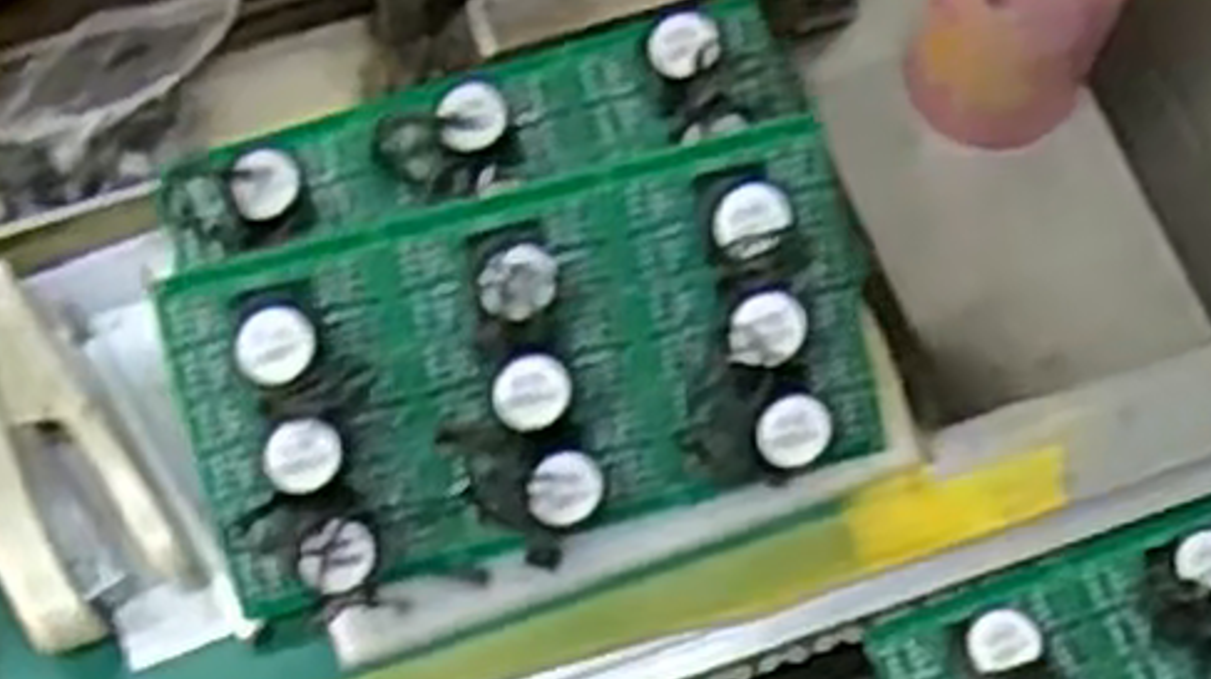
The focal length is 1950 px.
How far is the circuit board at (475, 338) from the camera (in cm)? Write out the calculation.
Opposite edges: (193, 458), (864, 287)
True size ≈ 20.0 cm
Apparent size = √((864 − 193)² + (458 − 287)²) = 692 px
Depth = focal length × true size / apparent size = 1950 × 20.0 / 692 = 56.4 cm
